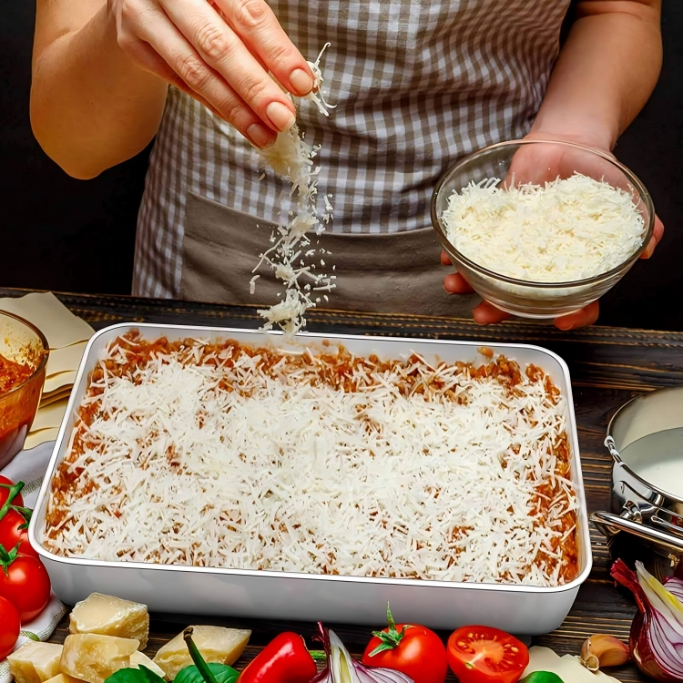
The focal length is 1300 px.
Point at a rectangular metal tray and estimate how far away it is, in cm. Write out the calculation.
Position in the image: (321, 587)
Edge pixels: (34, 519), (589, 537)
Size in the image = sqrt((589 - 34)^2 + (537 - 519)^2) = 555 px
Physical size: about 31.7 cm
Distance = focal length * physical size / size in the image = 1300 * 31.7 / 555 = 74.3 cm
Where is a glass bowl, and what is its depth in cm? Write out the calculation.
Position in the image: (537, 173)
Edge pixels: (517, 140), (561, 313)
Size in the image = sqrt((561 - 517)^2 + (313 - 140)^2) = 179 px
Physical size: about 12.4 cm
Distance = focal length * physical size / size in the image = 1300 * 12.4 / 179 = 90.1 cm
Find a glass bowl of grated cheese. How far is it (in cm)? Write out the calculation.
Position in the image: (541, 224)
Edge pixels: (432, 219), (652, 229)
Size in the image = sqrt((652 - 432)^2 + (229 - 219)^2) = 220 px
Physical size: about 14.9 cm
Distance = focal length * physical size / size in the image = 1300 * 14.9 / 220 = 88.0 cm
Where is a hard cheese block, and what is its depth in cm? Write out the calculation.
Position in the image: (110, 617)
Edge pixels: (71, 611), (148, 624)
Size in the image = sqrt((148 - 71)^2 + (624 - 611)^2) = 78 px
Physical size: about 4.4 cm
Distance = focal length * physical size / size in the image = 1300 * 4.4 / 78 = 73.3 cm
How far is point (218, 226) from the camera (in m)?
1.011
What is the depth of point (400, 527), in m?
0.781
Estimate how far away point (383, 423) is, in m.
0.843
